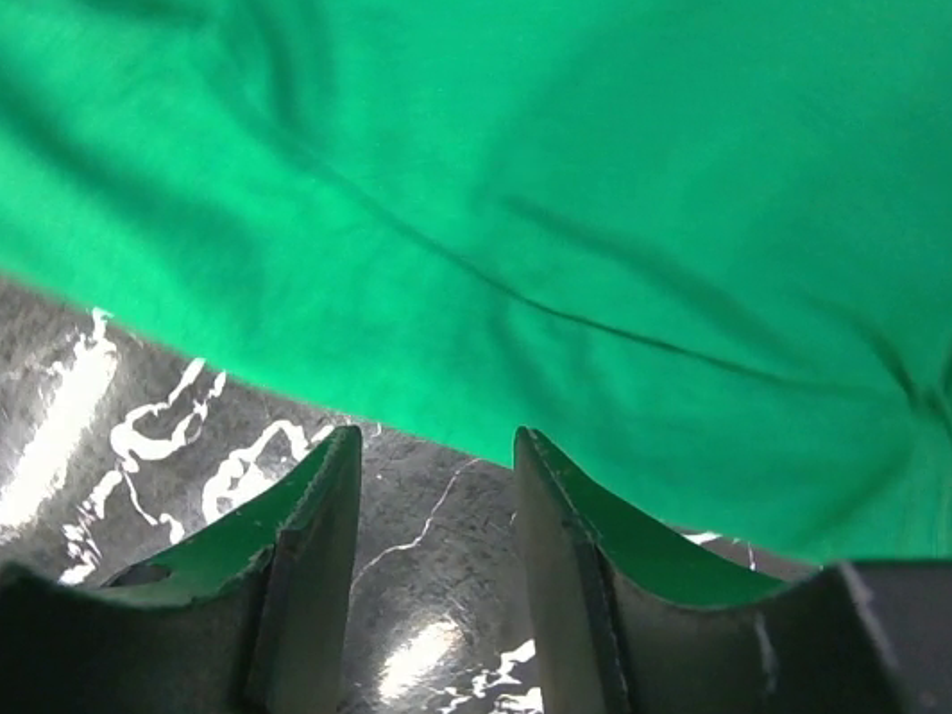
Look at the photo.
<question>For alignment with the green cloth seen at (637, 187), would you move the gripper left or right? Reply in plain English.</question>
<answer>That's right.</answer>
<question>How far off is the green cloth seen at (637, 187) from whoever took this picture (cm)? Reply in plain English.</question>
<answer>It's roughly 18.6 centimetres from the lens.</answer>
